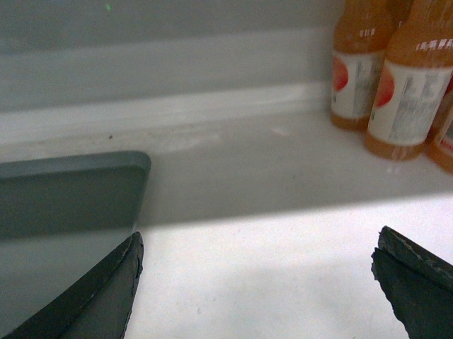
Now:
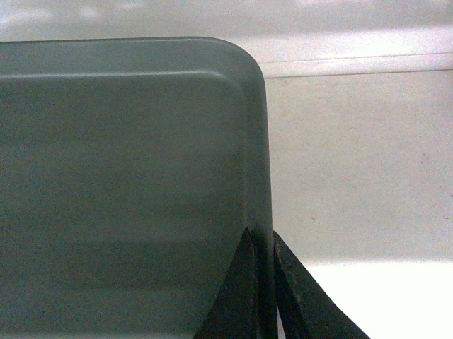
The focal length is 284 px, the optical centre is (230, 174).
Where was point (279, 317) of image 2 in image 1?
on the gripper
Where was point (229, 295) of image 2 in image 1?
on the gripper
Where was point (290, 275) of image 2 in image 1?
on the gripper
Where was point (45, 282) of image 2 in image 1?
out of view
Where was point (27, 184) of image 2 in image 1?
out of view
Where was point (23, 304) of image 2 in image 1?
out of view
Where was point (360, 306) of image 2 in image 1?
[229, 246]
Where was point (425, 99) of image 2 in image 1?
[293, 128]
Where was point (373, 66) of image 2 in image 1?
[258, 111]
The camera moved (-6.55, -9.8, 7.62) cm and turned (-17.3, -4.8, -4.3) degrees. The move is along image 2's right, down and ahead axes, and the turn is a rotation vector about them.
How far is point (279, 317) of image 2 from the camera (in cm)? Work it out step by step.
In image 1: it moves with the camera, so can't triangulate
Depth ≈ 7.8 cm
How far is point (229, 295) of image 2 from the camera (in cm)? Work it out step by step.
In image 1: it moves with the camera, so can't triangulate
Depth ≈ 6.9 cm
